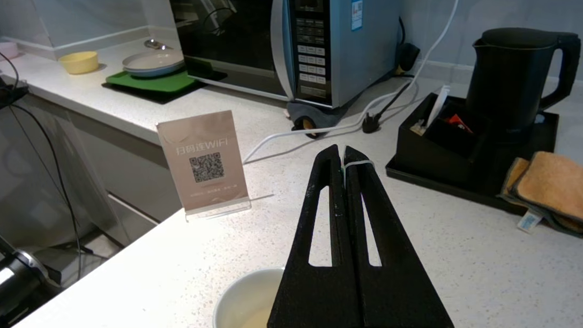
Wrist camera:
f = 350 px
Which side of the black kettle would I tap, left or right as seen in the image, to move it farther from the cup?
left
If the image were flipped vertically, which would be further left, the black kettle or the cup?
the cup
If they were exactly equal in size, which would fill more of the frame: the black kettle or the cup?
the cup
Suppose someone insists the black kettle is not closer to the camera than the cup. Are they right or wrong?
right
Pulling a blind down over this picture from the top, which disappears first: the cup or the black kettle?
the black kettle
